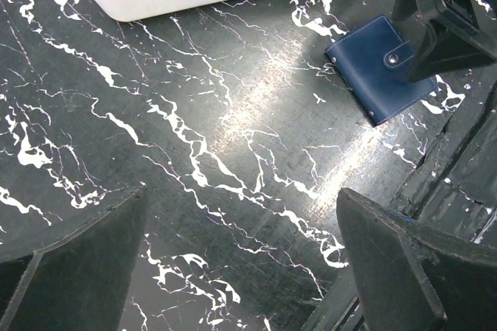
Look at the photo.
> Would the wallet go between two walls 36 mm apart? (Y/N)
N
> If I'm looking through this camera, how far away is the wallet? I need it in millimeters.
348 mm
